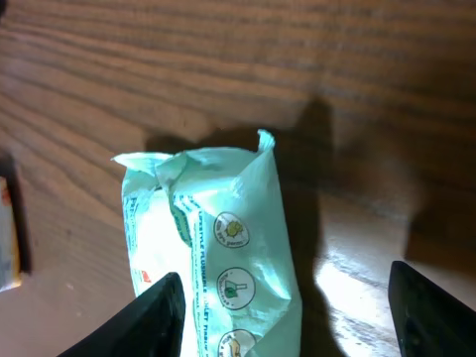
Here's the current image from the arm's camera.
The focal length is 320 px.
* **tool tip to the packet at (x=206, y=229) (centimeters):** 3
